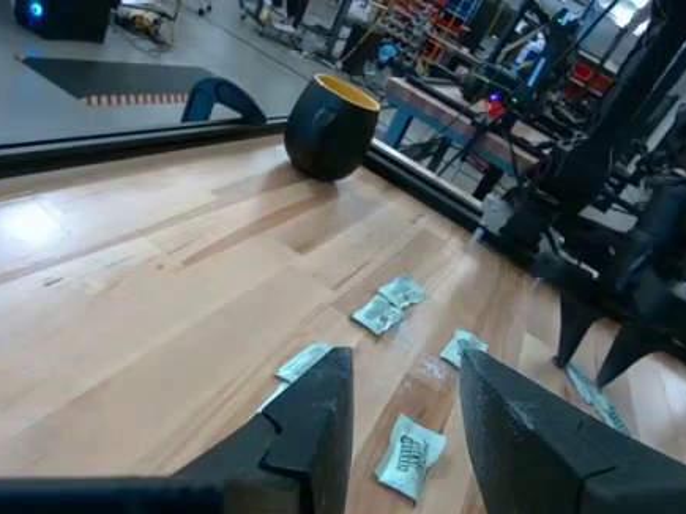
- the green packet at x=417, y=443 left-right relation to gripper: Right.
- the green packet at x=417, y=443 above/below tool axis (wrist cam): 0.152 m down.
- the green packet at x=417, y=443 forward distance from tips along the gripper's pointing direction: 0.181 m.
